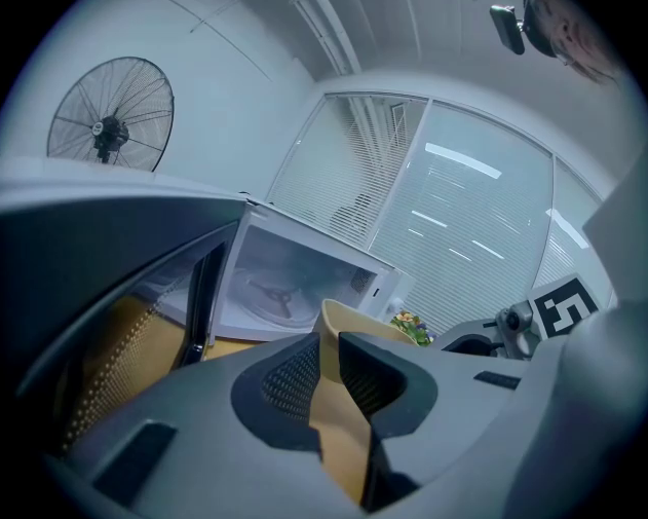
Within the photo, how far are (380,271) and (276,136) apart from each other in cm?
164.8

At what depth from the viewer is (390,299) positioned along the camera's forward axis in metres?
0.353

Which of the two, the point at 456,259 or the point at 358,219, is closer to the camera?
the point at 456,259

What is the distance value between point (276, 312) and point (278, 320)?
0.070ft

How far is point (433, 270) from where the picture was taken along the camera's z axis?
0.789 metres

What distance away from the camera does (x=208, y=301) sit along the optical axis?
166 millimetres

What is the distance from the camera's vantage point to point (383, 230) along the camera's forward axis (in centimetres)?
93.5

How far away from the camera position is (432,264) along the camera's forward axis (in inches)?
31.23

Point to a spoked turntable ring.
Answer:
(275, 295)

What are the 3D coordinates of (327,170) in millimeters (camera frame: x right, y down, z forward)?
(24, -749, 1189)

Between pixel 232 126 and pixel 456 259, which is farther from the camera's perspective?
pixel 232 126

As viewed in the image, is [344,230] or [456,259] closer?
[456,259]

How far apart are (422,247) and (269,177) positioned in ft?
4.782

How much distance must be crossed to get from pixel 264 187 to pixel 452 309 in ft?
5.898

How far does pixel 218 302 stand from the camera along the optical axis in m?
0.197

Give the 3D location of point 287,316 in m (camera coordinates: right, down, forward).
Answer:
(-0.083, 0.128, 0.334)

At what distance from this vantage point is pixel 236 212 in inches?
5.42

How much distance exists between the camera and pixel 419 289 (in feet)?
2.690
